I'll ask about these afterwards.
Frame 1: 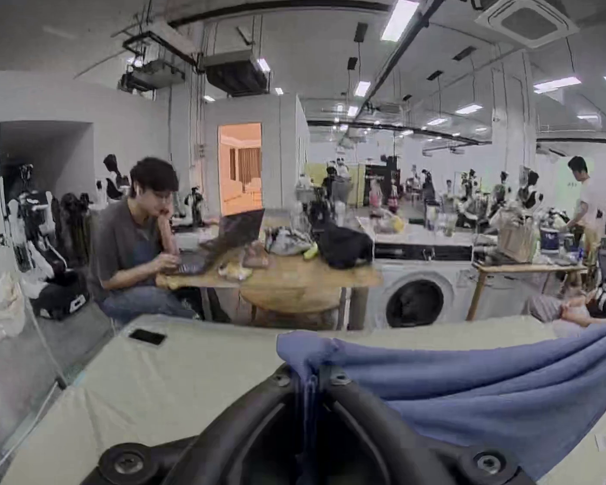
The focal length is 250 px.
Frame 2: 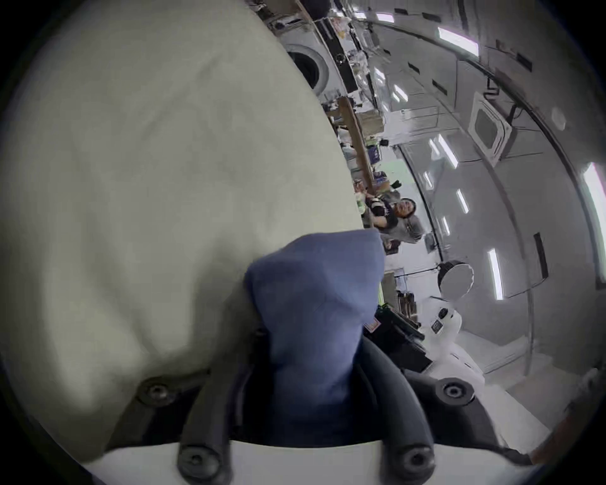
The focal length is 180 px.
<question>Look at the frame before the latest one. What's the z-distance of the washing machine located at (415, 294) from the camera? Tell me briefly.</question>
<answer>1224 mm, roughly.</answer>
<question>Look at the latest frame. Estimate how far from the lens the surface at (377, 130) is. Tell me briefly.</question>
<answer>Approximately 1239 mm.</answer>
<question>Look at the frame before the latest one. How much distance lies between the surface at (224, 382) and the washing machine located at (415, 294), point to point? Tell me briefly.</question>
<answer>Around 1035 mm.</answer>
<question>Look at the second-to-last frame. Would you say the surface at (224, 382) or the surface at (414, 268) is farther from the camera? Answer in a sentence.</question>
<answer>I think the surface at (414, 268).</answer>
